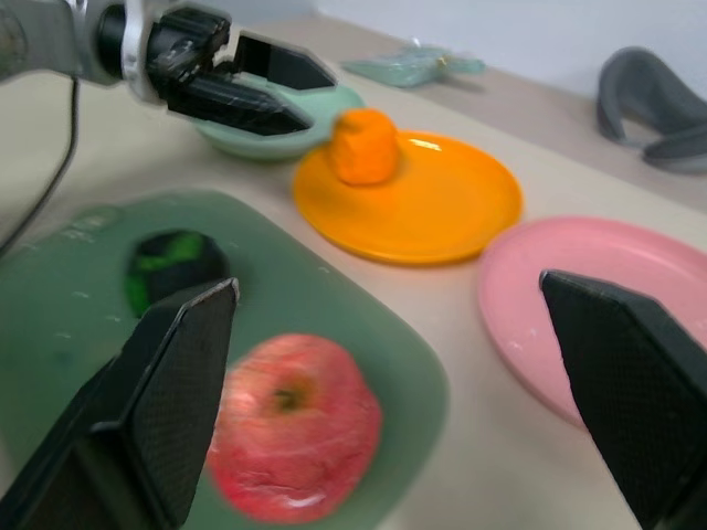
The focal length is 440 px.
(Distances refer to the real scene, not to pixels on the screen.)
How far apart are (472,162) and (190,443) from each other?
0.39 meters

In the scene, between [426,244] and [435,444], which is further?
[426,244]

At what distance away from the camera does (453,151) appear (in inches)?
16.81

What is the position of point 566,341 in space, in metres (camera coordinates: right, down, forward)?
(0.044, 0.016, 0.089)

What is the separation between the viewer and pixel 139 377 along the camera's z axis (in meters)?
0.06

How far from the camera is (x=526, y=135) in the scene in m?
0.50

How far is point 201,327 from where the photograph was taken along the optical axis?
0.256 feet

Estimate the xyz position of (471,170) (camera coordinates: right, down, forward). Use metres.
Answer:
(0.115, -0.088, 0.411)

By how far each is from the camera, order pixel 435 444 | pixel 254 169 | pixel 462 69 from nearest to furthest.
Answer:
pixel 435 444
pixel 254 169
pixel 462 69

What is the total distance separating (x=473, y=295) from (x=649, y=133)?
381 millimetres

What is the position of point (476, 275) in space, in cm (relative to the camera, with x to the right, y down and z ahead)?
(9.4, 0.8, 32.2)

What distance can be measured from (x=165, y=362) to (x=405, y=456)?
18.4 centimetres

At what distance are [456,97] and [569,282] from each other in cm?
54.7

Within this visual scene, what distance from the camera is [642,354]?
0.07 meters

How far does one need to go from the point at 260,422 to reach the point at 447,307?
0.562 ft

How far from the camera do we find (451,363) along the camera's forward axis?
0.864 ft

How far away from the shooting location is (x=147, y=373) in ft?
0.20

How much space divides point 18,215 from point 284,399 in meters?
0.32

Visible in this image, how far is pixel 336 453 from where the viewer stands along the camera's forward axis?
6.31 inches

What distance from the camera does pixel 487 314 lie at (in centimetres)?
27.8

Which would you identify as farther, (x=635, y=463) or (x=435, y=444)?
(x=435, y=444)

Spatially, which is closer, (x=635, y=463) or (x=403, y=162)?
(x=635, y=463)

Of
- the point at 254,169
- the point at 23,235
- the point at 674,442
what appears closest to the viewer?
the point at 674,442
